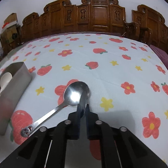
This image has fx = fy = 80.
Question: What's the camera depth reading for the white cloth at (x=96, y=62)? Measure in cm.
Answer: 22.2 centimetres.

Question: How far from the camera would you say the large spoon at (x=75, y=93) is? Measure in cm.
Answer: The large spoon at (x=75, y=93) sits about 14.4 centimetres away.

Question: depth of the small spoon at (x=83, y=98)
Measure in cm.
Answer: 12.9 centimetres, roughly.

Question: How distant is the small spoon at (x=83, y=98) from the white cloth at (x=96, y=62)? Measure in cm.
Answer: That's roughly 13.2 centimetres.

